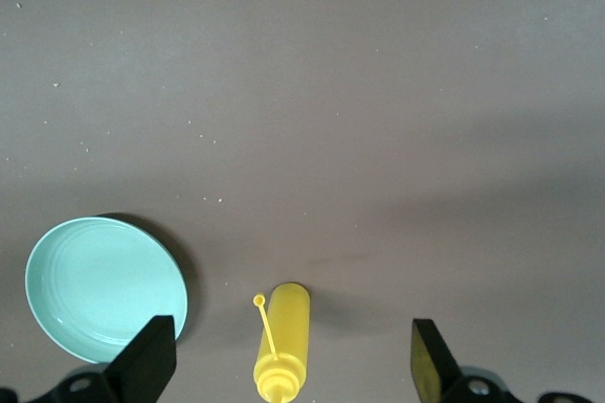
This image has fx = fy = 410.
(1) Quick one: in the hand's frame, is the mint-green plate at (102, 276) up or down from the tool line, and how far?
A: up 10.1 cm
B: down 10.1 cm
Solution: B
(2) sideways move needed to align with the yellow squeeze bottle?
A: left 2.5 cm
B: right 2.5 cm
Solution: A
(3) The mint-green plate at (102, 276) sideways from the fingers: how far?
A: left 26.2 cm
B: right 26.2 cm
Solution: A
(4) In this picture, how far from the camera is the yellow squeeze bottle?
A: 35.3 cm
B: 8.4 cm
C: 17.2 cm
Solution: A
